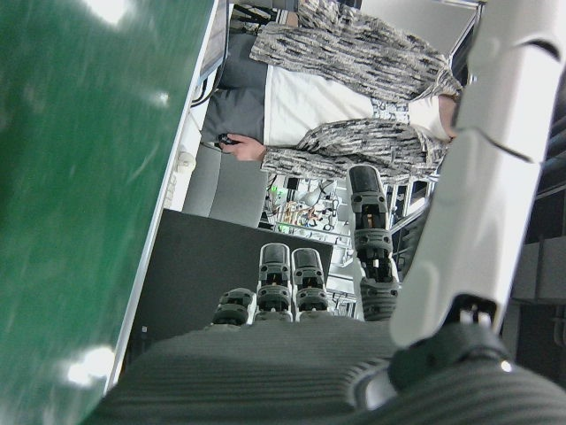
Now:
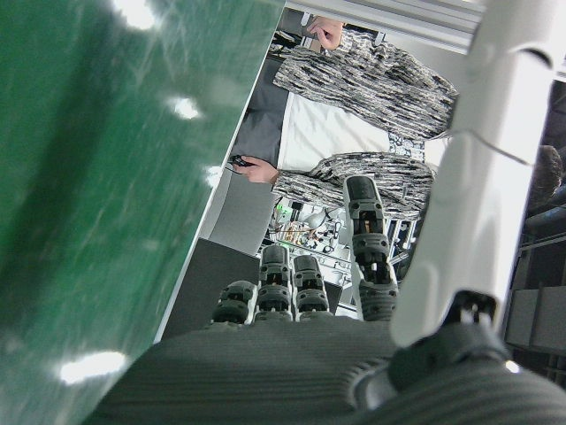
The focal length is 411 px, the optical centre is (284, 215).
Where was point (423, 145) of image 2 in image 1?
[406, 107]
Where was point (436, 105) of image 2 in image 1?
[416, 65]
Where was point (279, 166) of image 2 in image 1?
[266, 142]
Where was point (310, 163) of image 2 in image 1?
[297, 135]
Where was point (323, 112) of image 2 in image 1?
[304, 83]
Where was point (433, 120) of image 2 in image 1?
[414, 81]
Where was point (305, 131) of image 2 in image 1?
[287, 104]
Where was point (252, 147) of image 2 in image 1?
[236, 124]
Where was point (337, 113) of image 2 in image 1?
[318, 82]
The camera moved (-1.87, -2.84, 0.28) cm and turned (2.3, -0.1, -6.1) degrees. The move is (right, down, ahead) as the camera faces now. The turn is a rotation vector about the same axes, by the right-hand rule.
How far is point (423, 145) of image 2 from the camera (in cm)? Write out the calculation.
In image 1: (406, 107)
Lens distortion: small
Corrected for the turn = (406, 107) rotated by (-2.3, 0.1, 6.1) degrees = (416, 138)
Disparity in x = 416 - 423 = -7 px, too small to triangulate
Depth by eye ≈ 139.6 cm
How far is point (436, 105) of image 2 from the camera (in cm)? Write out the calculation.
In image 1: (416, 65)
Lens distortion: small
Corrected for the turn = (416, 65) rotated by (-2.3, 0.1, 6.1) degrees = (429, 98)
Disparity in x = 429 - 436 = -7 px, too small to triangulate
Depth by eye ≈ 140.7 cm
